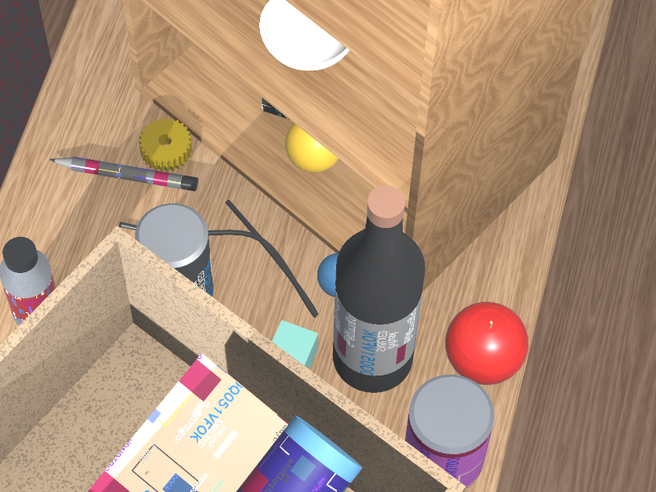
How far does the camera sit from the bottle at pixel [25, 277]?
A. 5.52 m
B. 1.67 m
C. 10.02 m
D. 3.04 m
B.
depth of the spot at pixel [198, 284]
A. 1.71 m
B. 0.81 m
A.
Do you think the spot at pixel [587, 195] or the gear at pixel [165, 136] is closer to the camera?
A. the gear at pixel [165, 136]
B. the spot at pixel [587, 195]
A.
